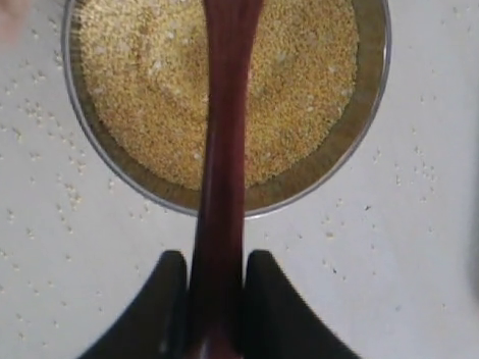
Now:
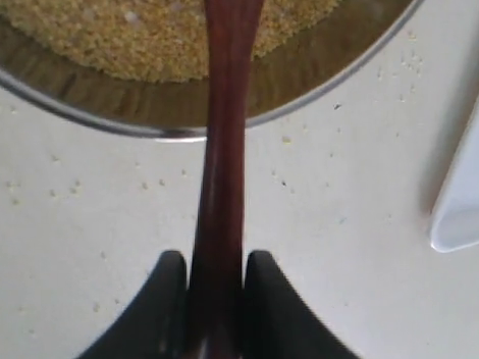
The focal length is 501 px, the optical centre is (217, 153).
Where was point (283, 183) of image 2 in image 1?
[334, 271]
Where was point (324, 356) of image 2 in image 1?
on the gripper
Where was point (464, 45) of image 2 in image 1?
[470, 156]
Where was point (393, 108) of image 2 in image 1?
[419, 208]
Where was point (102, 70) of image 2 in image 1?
[183, 185]
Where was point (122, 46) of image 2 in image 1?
[193, 171]
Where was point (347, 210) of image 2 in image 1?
[398, 297]
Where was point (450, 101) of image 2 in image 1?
[474, 201]
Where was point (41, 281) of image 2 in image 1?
hidden
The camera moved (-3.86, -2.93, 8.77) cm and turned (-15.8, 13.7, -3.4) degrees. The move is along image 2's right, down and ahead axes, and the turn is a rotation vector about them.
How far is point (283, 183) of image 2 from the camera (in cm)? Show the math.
Match in image 1: (334, 271)
Lens distortion: small
Without the rotation = (334, 271) rotated by (15.8, -13.7, 3.4) degrees = (207, 132)
Disparity in x = 207 - 283 = -76 px
Pixels from centre = 207 - 217 = -10 px
Depth = (focal length * move right - pixels from centre * move ahead) / disparity = (501 * (-3.86) - (-10) * 8.77) / (-76) = (-1933.86 - (-87.7)) / (-76) = -1846.16 / (-76) = 24.3 cm
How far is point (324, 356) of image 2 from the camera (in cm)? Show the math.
Match in image 1: it moves with the camera, so can't triangulate
Depth by eye ≈ 7.5 cm
